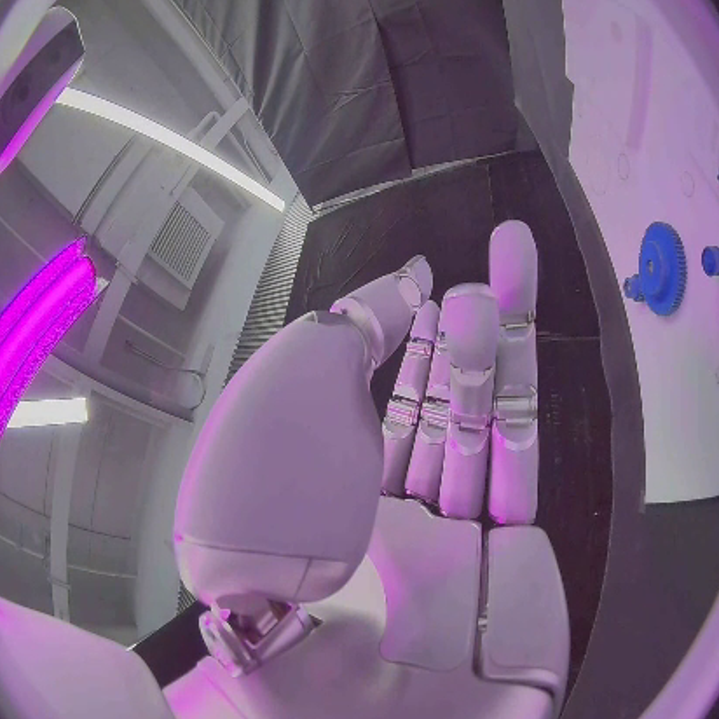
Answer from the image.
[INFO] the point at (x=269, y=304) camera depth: 1.26 meters
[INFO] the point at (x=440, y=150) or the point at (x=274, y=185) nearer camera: the point at (x=440, y=150)
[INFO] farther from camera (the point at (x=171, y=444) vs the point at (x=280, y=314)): the point at (x=171, y=444)
